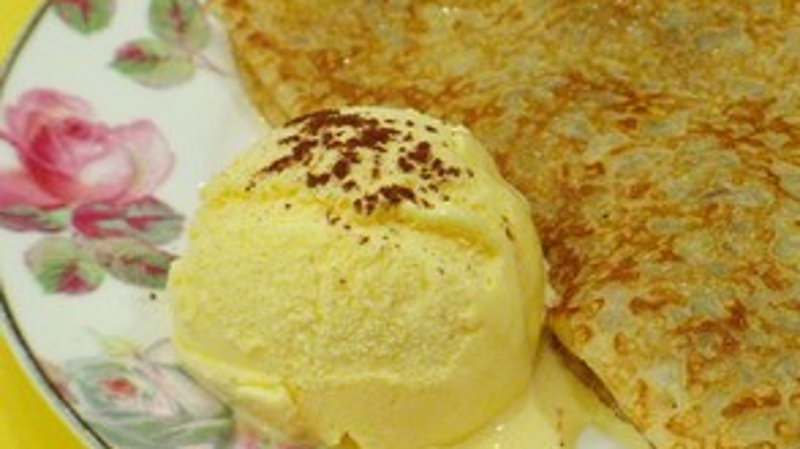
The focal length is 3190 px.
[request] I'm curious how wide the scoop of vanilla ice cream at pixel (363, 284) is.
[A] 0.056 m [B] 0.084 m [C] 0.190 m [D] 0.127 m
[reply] A
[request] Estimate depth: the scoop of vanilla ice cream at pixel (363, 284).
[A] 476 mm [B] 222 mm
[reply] A
